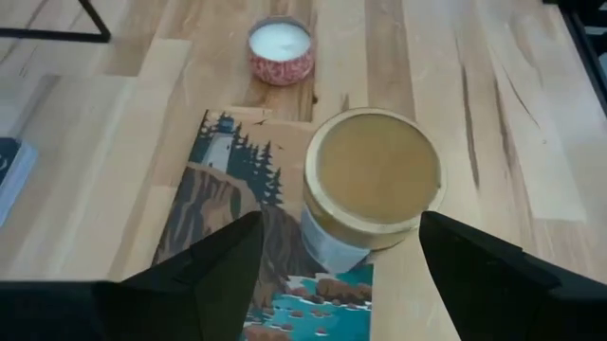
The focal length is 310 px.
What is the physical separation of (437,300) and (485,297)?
0.522 feet

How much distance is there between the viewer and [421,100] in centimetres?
29.1

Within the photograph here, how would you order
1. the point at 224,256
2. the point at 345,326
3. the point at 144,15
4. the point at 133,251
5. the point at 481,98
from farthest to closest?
the point at 144,15, the point at 481,98, the point at 133,251, the point at 345,326, the point at 224,256

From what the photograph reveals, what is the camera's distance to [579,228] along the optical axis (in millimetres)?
238

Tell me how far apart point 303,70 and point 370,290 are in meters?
0.190

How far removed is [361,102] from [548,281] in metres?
0.244

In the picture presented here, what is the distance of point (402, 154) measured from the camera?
0.127 metres

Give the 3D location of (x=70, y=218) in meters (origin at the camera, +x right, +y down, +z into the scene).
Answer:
(-0.174, 0.033, 0.224)

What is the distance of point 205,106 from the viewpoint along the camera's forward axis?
0.902 ft

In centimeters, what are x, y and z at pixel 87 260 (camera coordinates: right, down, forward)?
(-15.2, 6.1, 21.2)

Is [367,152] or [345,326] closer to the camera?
[367,152]

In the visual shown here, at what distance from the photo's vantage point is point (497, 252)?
0.070 metres

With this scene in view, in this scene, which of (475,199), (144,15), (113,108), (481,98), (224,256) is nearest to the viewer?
(224,256)

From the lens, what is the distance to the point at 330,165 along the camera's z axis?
122mm

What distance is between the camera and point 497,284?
0.066m

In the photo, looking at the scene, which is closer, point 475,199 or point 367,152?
point 367,152

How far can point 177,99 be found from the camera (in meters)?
0.277

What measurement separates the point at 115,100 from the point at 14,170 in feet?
0.299

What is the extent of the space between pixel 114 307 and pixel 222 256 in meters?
0.033

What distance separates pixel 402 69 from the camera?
0.308m

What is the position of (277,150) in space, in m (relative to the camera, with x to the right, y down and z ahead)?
(-0.023, -0.019, 0.251)

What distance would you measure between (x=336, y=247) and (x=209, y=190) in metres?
0.127

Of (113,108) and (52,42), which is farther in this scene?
(52,42)
